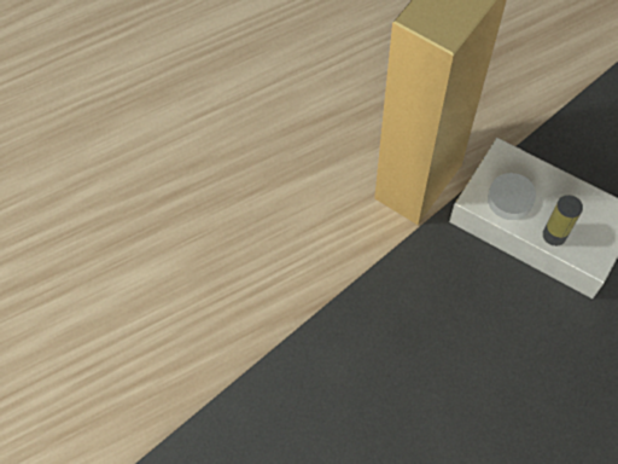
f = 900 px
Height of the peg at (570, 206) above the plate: 4 centimeters
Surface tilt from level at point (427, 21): 0 degrees
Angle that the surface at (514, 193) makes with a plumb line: 90 degrees
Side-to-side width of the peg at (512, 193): 3 centimeters
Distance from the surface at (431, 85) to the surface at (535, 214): 14 centimeters
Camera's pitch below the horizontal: 64 degrees
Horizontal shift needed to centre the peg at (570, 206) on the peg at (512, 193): 3 centimeters
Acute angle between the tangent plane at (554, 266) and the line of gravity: 0 degrees
